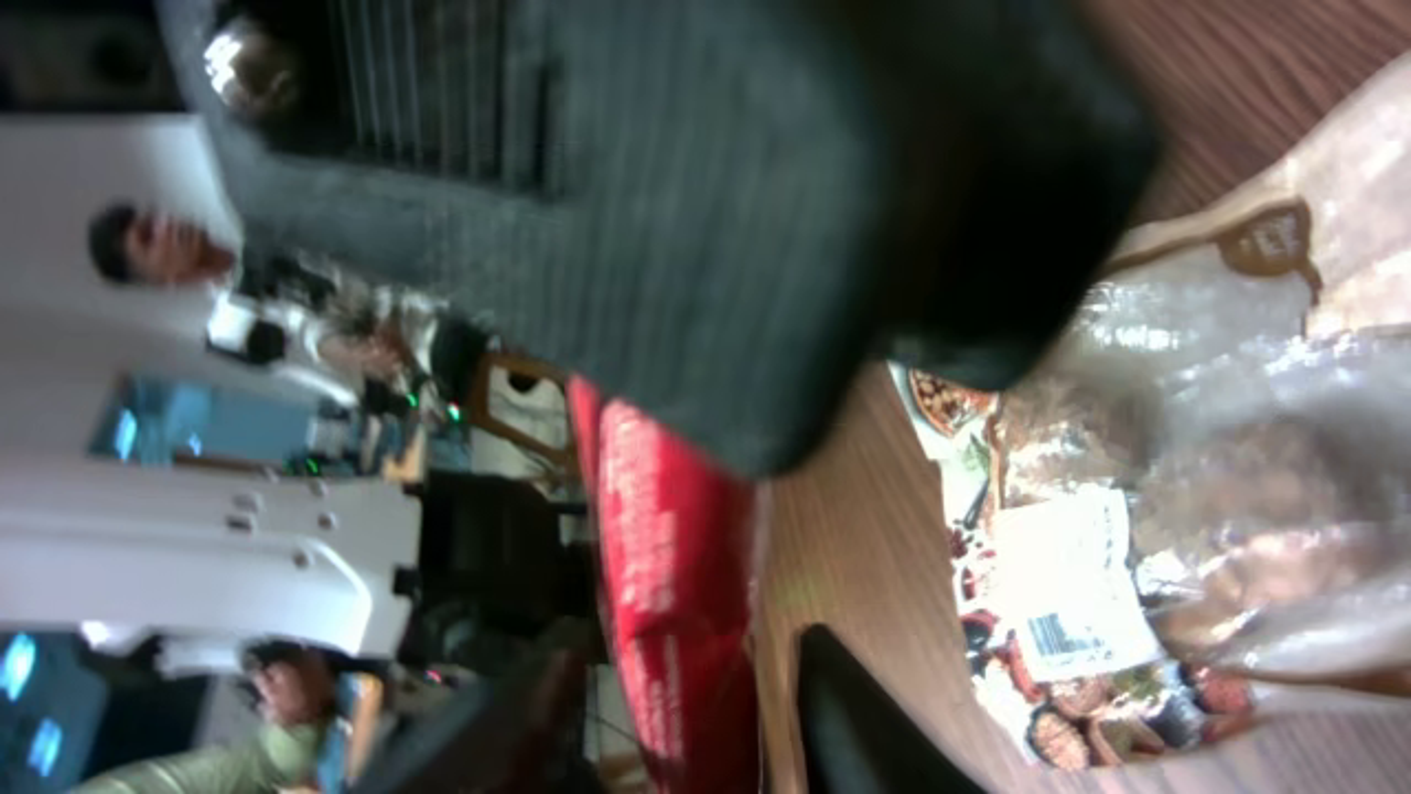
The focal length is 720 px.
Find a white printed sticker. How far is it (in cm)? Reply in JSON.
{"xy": [1065, 594], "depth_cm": 19.5}
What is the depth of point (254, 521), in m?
0.27
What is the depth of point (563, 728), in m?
0.06
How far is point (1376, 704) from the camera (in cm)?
15.7
